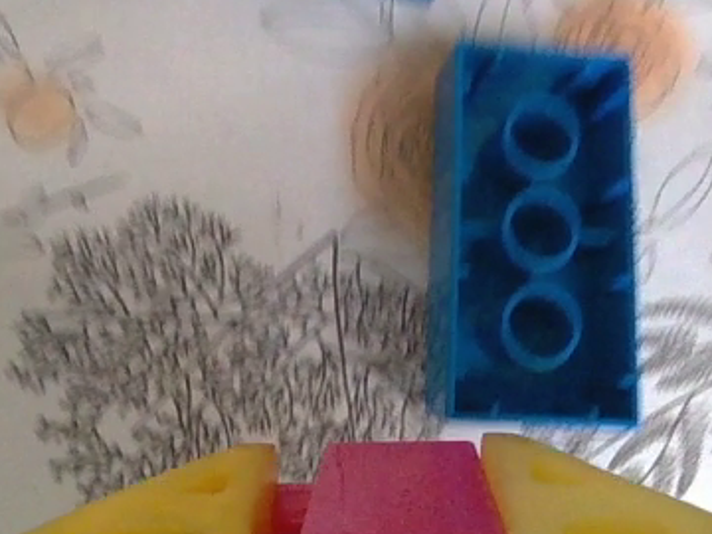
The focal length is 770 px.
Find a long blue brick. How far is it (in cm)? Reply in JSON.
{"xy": [536, 236], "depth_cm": 13.1}
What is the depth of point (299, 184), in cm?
14.7
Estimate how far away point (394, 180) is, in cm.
14.9
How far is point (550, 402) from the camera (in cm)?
12.2
